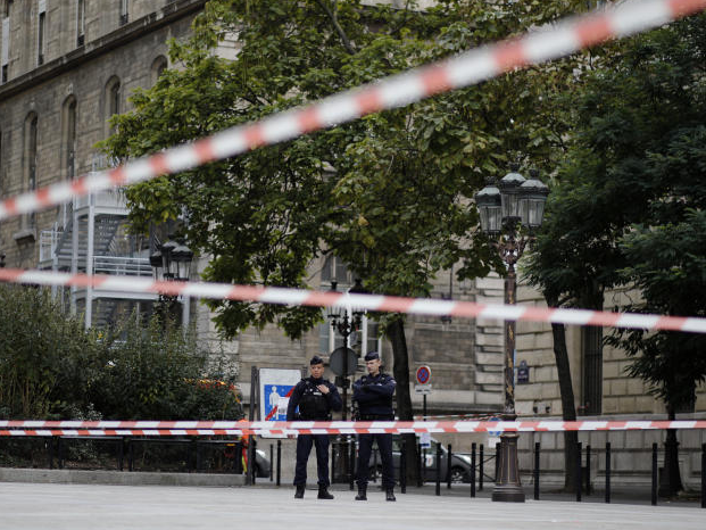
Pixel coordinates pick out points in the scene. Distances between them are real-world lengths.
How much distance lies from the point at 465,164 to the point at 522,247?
3.08m

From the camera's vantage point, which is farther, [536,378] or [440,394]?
[440,394]

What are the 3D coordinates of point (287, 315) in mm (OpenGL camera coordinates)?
(-1319, -1012, -34184)

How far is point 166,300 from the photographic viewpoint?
33452 millimetres

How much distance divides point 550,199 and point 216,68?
8.95 metres

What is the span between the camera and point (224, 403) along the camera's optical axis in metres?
30.1

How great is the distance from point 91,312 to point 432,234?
65.7 ft

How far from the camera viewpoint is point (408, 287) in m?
29.2

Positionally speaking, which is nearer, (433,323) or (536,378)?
(536,378)

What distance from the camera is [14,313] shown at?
28.3 metres

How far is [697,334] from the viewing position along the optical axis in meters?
24.2

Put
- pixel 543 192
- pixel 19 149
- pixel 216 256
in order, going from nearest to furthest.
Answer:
pixel 543 192 → pixel 216 256 → pixel 19 149

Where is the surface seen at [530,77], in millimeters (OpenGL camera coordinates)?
(3043, 3209, -29263)

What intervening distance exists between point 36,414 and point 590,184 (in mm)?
9779

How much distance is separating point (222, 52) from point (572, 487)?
2332cm

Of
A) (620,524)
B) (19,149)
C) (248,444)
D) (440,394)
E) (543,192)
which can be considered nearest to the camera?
(620,524)

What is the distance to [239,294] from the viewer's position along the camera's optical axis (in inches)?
470

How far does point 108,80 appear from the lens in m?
56.8

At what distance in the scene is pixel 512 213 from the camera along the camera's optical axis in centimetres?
2343

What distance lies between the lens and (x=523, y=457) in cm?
3638

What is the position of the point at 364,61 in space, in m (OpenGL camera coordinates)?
(0.21, 3.78, -31.79)

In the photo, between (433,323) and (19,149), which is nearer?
(433,323)

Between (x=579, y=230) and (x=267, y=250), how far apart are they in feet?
30.5
